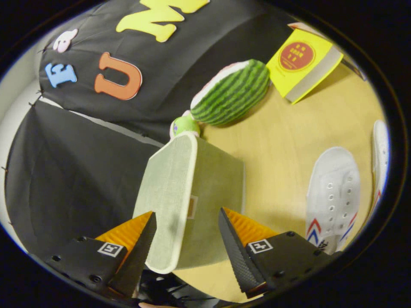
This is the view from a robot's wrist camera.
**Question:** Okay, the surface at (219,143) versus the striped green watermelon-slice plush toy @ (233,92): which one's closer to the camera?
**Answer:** The striped green watermelon-slice plush toy @ (233,92)

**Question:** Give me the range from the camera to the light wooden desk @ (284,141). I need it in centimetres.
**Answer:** 25.9 cm

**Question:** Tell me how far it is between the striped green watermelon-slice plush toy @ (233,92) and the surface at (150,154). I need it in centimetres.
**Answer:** 81.1 cm

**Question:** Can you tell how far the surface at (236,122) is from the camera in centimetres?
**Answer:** 41.7 cm

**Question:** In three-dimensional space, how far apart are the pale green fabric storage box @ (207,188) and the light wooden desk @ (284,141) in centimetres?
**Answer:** 19.9 cm

